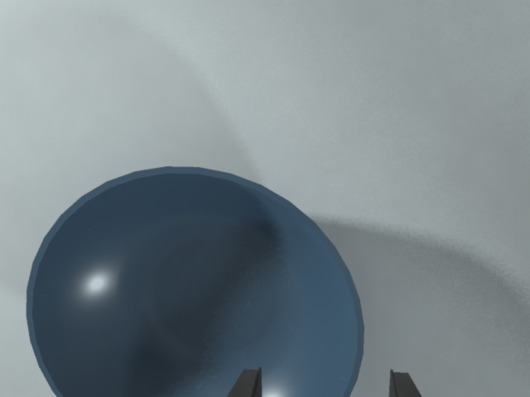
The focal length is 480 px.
In this image, is the bowl at (191, 293) less than 6.7 cm from the tips of the fingers? True or false?
false
In this image, is the spot at pixel (402, 63) less than 33 cm from the tips of the fingers? True or false?
true
In this image, is the spot at pixel (418, 363) less than 8 cm from the tips of the fingers? True or false?
false
